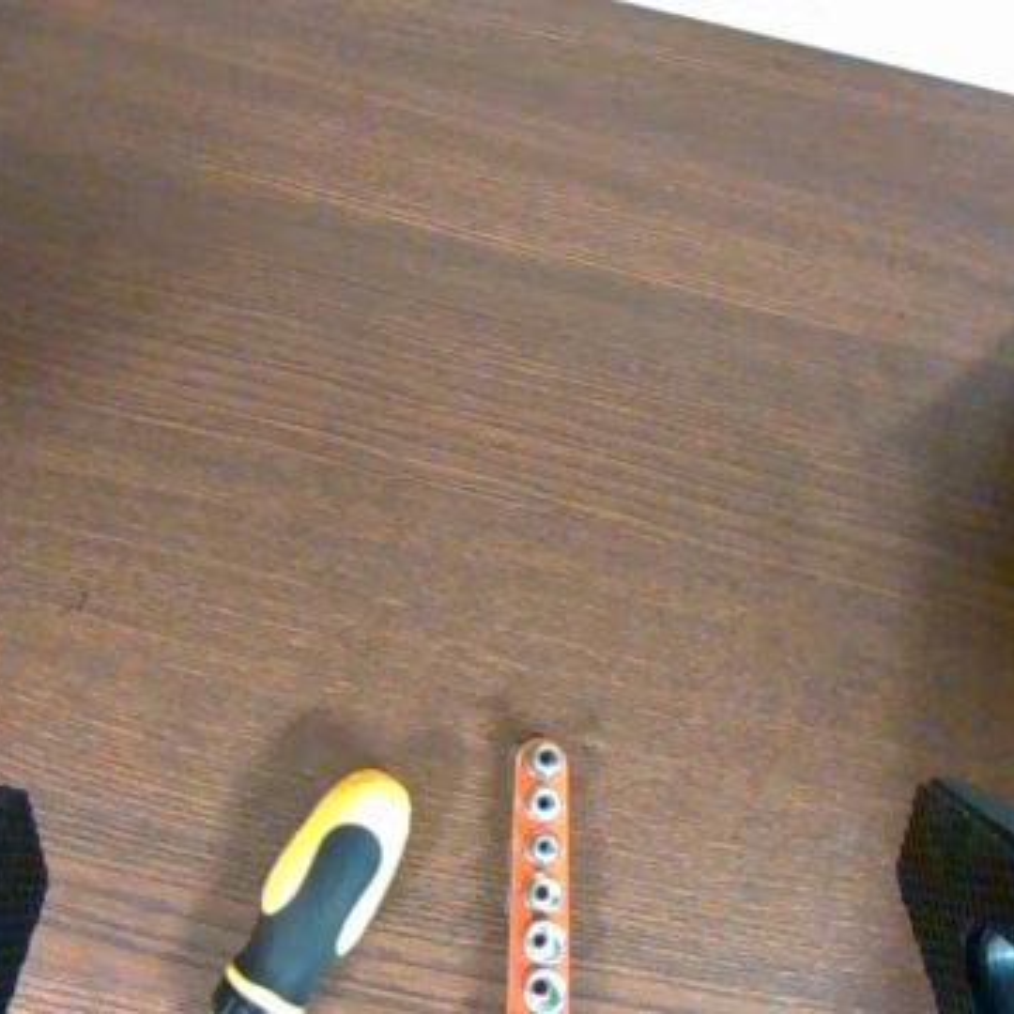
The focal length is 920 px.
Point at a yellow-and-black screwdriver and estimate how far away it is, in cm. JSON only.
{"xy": [342, 857], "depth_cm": 24.8}
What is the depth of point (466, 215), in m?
0.365
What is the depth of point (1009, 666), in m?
0.316
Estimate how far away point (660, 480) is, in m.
0.330
